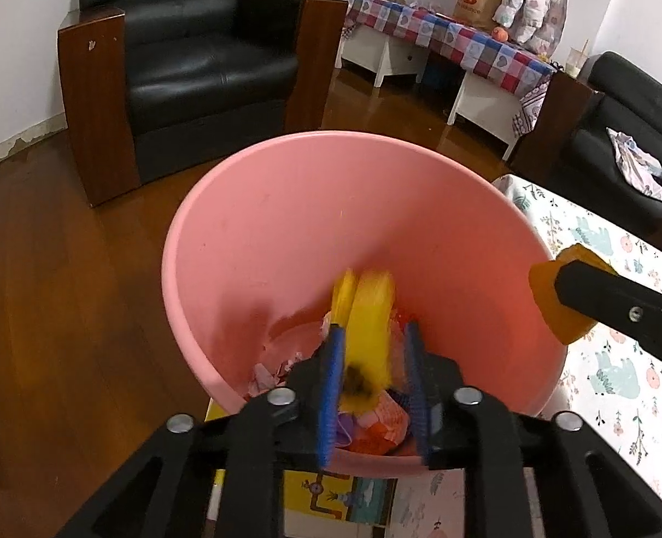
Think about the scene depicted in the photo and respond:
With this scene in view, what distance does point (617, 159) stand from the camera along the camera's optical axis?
91.9cm

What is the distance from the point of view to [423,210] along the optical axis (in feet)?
0.85

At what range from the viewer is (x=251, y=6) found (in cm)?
95.3

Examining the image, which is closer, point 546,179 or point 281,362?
point 281,362

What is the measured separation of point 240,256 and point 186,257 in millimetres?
77

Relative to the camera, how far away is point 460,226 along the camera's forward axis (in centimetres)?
24.2

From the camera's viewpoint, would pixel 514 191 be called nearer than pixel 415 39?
Yes

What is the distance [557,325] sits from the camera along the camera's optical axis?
0.12 m

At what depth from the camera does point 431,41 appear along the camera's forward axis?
133.1cm

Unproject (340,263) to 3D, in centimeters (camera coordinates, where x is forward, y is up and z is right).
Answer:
(32.0, 0.5, 0.9)

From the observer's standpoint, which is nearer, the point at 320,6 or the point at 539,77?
the point at 320,6

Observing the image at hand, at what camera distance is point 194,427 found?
0.07 metres

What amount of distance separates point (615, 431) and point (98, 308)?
88.1 cm

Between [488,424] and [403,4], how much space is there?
202.6cm

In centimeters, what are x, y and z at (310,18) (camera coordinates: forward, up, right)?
(82.6, 75.8, -8.8)

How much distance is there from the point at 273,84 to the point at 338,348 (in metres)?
1.02

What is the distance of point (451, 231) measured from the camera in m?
0.25

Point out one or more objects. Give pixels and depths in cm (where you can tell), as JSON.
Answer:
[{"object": "yellow picture book", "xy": [339, 495], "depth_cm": 27.9}, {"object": "checked cloth", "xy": [443, 33], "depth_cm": 125.9}, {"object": "yellow banana peel", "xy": [369, 323]}, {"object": "pink bucket", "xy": [285, 225], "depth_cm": 25.8}, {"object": "black armchair", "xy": [187, 33], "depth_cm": 94.1}, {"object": "wooden floor", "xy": [45, 296]}]
